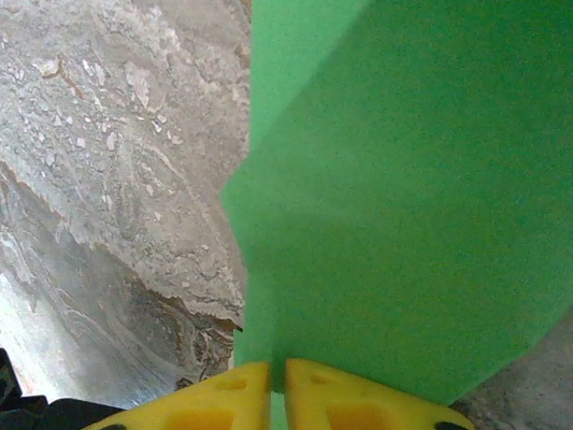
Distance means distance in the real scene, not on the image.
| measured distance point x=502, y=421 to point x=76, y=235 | 12.9 centimetres |
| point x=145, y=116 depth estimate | 10.0 centimetres |
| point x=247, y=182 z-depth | 8.2 centimetres |
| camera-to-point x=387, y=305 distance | 7.1 centimetres |
